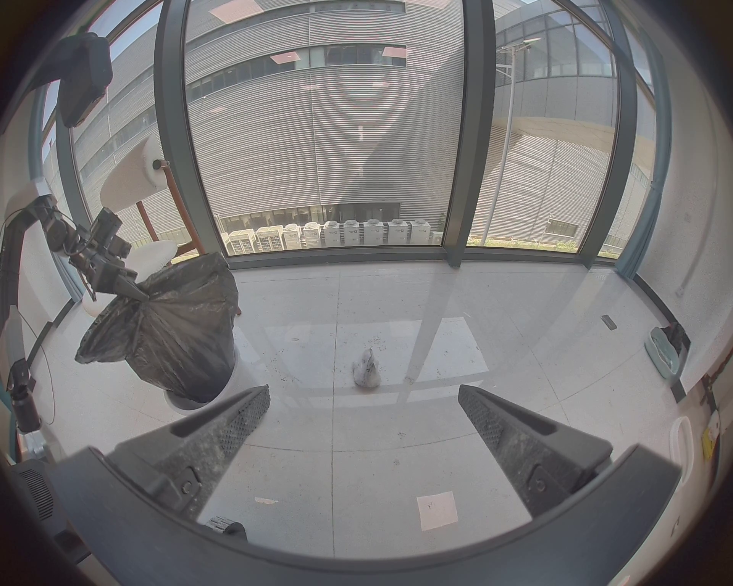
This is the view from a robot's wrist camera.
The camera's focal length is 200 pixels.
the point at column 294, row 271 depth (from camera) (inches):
43.5
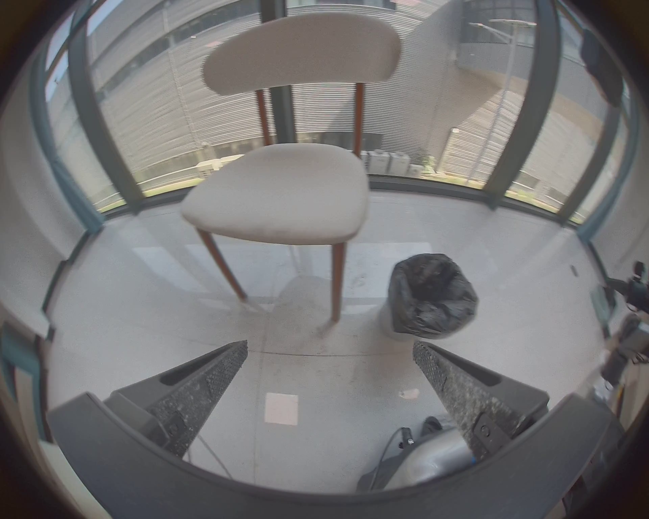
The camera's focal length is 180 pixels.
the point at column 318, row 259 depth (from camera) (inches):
29.3
